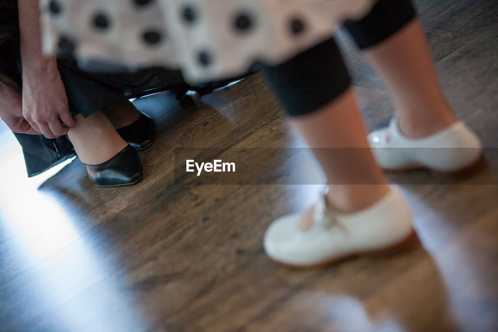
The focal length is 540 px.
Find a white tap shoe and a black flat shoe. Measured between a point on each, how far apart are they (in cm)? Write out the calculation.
White tap shoe: at (341, 233), depth ≈ 86.6 cm
Black flat shoe: at (117, 170), depth ≈ 132.2 cm
Gap in the image plane ≈ 48.3 cm
Depth gap = 132.2 - 86.6 = 45.6 cm
Distance = √(gap in the image plane² + depth gap²) = √(48.3² + 45.6²) = 66.4 cm
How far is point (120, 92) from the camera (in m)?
1.366
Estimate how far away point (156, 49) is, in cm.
70.0
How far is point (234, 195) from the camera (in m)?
1.132
